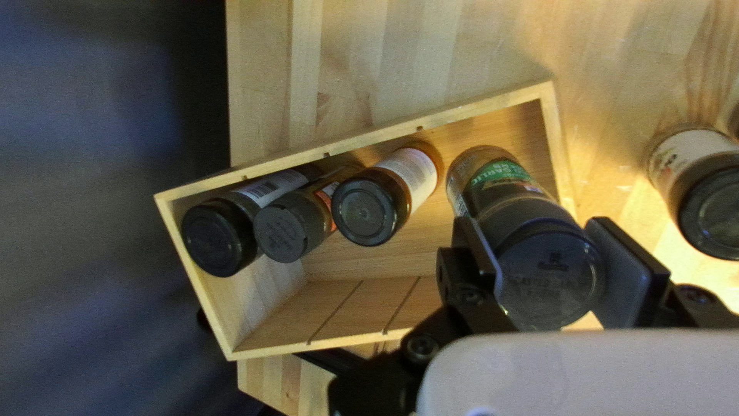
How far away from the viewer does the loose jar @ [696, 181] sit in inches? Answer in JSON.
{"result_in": 7.0}
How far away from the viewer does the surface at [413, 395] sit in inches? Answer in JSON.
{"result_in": 3.8}
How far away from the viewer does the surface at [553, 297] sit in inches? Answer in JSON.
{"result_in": 5.6}
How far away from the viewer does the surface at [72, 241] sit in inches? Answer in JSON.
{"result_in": 17.8}
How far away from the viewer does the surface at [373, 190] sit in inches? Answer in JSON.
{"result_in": 9.1}
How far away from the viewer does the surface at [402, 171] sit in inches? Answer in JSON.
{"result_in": 10.3}
